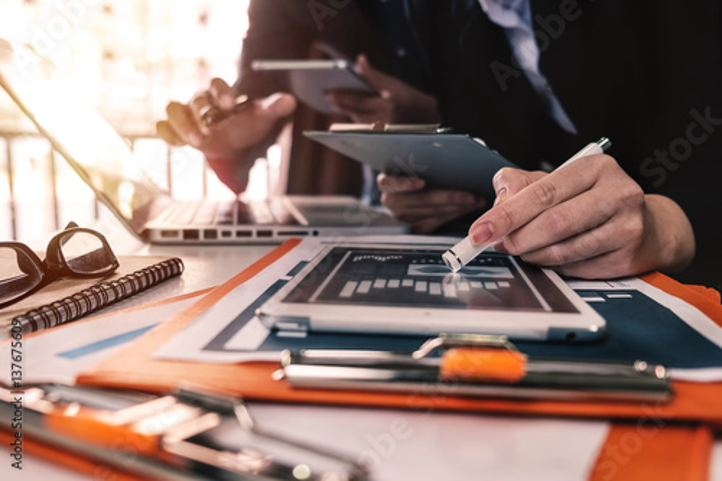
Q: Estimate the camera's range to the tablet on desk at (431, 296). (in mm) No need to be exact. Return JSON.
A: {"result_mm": 420}
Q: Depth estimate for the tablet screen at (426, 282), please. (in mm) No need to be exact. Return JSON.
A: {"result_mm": 457}
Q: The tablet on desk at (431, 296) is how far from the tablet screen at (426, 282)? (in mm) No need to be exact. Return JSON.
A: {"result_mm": 38}
